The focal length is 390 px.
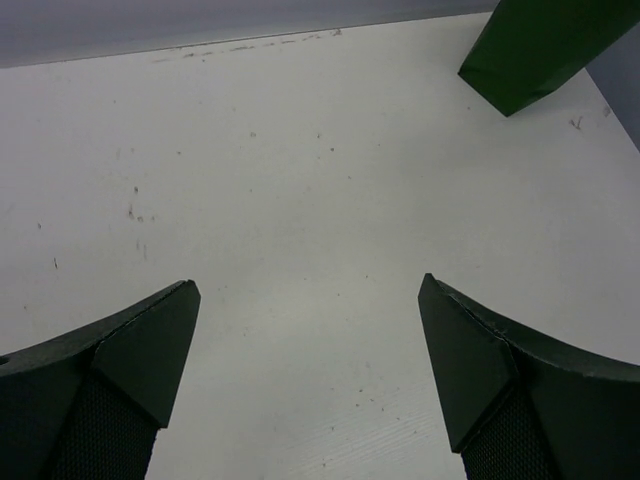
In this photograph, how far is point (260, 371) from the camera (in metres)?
0.425

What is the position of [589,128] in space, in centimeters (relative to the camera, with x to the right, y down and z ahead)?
(45.2, -19.7, 66.2)

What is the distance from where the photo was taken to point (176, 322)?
5.17 inches

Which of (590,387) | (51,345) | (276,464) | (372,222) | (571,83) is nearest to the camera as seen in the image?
(590,387)

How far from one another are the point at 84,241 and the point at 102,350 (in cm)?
40.6

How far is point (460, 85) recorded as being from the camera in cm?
63.1

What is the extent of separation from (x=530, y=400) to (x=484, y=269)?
493mm

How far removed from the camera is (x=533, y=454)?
0.068 m

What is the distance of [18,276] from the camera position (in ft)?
1.337

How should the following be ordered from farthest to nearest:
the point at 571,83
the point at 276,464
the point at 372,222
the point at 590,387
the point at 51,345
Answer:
the point at 571,83, the point at 372,222, the point at 276,464, the point at 51,345, the point at 590,387

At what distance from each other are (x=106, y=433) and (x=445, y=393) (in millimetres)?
91

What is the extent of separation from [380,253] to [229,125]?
262 millimetres

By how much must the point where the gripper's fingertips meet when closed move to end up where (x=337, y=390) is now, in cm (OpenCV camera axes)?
(2.0, 14.0, 28.7)

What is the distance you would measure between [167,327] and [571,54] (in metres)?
0.603

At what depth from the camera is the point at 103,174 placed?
462mm

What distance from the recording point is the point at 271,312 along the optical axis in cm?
44.9

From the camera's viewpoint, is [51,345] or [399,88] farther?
[399,88]

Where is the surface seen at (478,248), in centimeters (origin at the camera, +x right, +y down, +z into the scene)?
(20.9, 0.7, 53.5)

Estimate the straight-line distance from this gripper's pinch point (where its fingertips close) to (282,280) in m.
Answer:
0.319

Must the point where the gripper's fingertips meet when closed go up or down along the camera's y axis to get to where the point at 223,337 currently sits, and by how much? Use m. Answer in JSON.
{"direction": "down", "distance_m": 0.080}

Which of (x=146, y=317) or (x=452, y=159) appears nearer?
(x=146, y=317)

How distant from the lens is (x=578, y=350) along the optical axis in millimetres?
77

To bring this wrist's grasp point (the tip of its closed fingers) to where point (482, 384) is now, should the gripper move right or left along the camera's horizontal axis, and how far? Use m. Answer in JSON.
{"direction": "right", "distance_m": 0.042}

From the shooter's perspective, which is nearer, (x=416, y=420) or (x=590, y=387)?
(x=590, y=387)

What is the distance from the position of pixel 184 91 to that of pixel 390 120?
0.959ft

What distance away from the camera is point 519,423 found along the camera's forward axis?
67 millimetres

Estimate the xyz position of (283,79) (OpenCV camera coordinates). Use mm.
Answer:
(-62, -237, 561)
